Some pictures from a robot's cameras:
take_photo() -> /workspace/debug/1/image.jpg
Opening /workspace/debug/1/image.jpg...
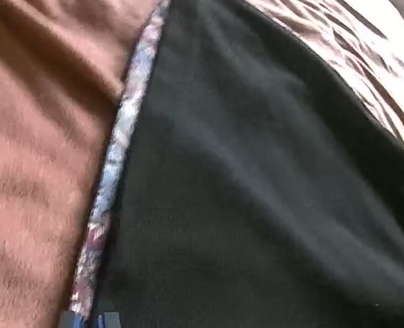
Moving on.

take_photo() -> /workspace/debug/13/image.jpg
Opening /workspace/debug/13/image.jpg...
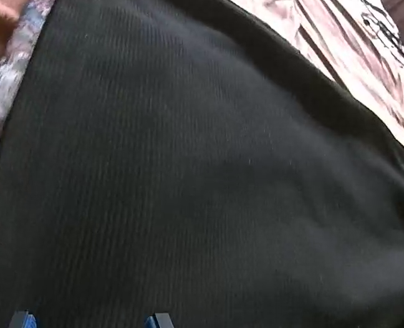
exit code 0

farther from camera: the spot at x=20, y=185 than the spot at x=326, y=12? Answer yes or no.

no

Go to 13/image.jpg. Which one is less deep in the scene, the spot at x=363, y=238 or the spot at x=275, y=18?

the spot at x=363, y=238

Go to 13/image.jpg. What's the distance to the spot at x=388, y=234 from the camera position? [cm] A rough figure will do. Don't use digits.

twenty-eight centimetres

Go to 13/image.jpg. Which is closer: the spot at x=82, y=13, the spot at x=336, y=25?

the spot at x=82, y=13

